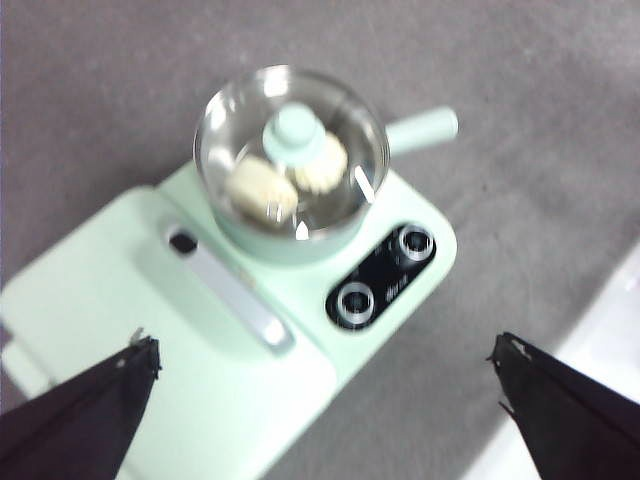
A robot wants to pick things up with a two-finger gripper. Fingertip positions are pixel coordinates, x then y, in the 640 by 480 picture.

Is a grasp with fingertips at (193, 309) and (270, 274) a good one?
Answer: Yes

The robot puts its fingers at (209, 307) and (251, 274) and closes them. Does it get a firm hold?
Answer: Yes

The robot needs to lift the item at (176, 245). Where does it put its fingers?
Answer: [[210, 311], [252, 270]]

